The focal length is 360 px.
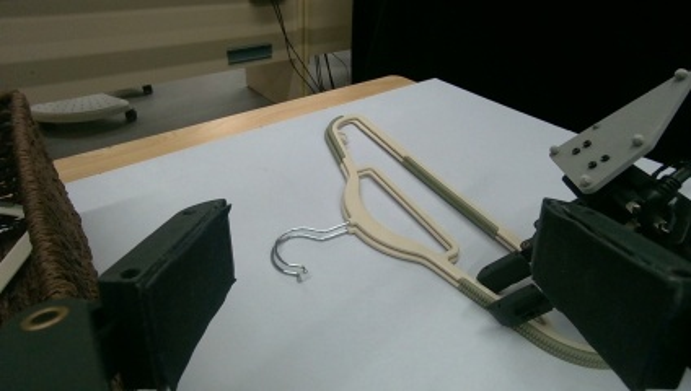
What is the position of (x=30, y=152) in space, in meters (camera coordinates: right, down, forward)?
(-0.180, -0.025, 0.200)

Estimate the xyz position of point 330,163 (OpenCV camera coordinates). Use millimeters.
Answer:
(-19, -39, 433)

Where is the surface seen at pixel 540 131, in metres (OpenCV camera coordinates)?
(0.301, -0.100, 0.545)

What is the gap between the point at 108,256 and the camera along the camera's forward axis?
0.296m

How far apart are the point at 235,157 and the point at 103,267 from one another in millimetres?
190

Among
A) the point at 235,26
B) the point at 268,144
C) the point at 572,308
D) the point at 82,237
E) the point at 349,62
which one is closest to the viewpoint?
the point at 572,308

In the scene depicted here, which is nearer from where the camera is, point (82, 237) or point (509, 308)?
point (509, 308)

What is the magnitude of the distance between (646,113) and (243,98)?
6.623 feet

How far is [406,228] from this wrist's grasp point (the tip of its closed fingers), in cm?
24.2

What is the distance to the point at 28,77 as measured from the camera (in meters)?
1.097

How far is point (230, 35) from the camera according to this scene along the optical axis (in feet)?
4.668

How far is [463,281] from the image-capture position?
0.954 feet

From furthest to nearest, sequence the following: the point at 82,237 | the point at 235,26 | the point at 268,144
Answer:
the point at 235,26
the point at 268,144
the point at 82,237

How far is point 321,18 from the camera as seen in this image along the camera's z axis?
5.365 feet

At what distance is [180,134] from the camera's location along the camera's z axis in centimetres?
50.4

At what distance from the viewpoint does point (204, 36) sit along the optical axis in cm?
136.4

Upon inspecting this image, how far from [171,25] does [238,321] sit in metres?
1.358

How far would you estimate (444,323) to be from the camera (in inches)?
10.51

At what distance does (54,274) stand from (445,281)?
26.0 cm

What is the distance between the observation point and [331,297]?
27.9cm

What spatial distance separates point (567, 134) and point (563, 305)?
0.552 m

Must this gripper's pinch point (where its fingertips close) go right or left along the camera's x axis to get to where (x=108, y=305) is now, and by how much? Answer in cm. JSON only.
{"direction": "left", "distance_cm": 5.1}

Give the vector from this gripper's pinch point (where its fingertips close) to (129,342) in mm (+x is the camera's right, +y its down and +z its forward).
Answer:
(-48, 19, -52)

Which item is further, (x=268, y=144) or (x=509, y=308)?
(x=268, y=144)

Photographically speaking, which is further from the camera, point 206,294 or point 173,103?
point 173,103

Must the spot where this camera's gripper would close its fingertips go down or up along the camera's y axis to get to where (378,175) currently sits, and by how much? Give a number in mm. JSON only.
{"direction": "up", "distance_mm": 31}

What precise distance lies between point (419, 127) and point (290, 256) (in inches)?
12.13
